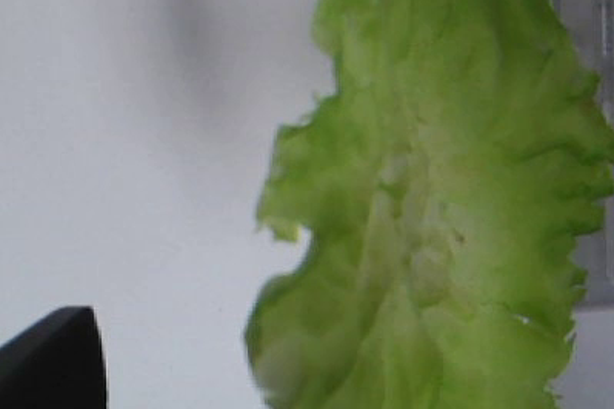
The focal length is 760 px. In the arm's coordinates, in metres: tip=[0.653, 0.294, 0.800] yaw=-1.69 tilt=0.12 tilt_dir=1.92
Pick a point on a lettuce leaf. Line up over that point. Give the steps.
Lettuce leaf: at (447, 179)
Spot straight below the gripper: (365, 356)
Error right in the picture ≈ 0.012 m
Error up in the picture ≈ 0.014 m
Picture right, in the arm's axes = (cos(yaw), sin(yaw)) = (cos(-1.69), sin(-1.69)) = (-0.119, -0.993)
Picture up, in the arm's axes = (-sin(yaw), cos(yaw)) = (0.993, -0.119)
Move = error right × picture right + error up × picture up = 0.012 × (-0.119, -0.993) + 0.014 × (0.993, -0.119) = (0.012, -0.014) m
Goal = tip + move = (0.653, 0.294) + (0.012, -0.014) = (0.665, 0.280) m
Length of the move = √(0.012² + (-0.014)²) = 0.018 m
Lined up to begin with (within 0.02 m)? 0.018 < 0.02, so yes
